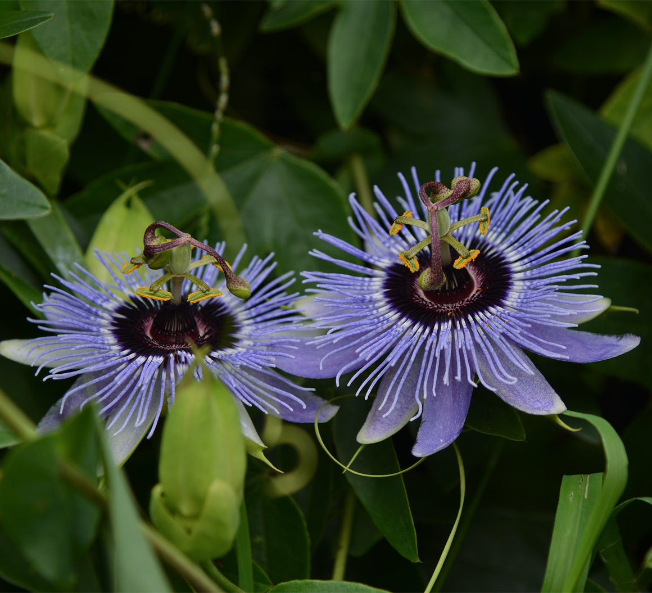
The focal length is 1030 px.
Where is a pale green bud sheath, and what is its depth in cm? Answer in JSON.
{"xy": [200, 470], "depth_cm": 20.0}
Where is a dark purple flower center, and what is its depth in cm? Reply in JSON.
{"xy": [172, 327], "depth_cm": 26.4}
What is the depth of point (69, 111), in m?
0.292
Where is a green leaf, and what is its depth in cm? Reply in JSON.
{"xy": [375, 488], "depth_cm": 25.2}
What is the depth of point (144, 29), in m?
0.368
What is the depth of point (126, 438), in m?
0.238
